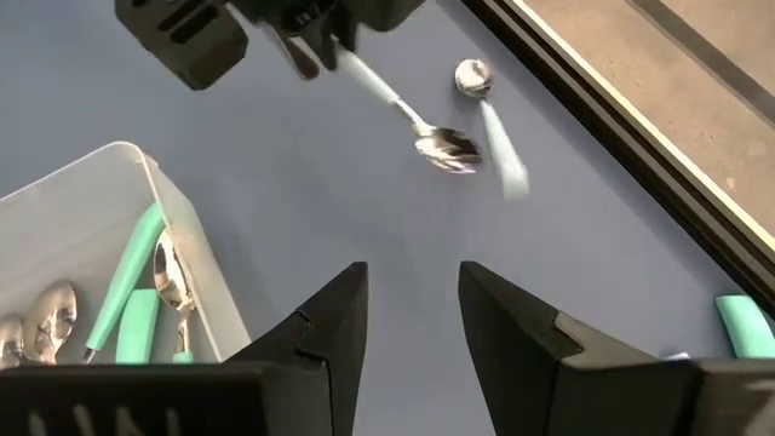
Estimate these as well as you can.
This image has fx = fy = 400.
from the fingertips, is the black frame rail under 42cm away
Write 1 for yes and 0 for no.
Answer:
1
Please tell me how far I should go up or down in the gripper's frame to center on the teal handle. Reply in plain English.
Answer:
Go 8.5cm down.
From the fingertips, how far forward (along the gripper axis) is the teal handle? Reply in plain English.
Answer:
Roughly 10.1cm ahead of the tips.
Should the hand be moved left or right to match up with the teal handle? Reply in plain English.
Answer:
I'm going with right.
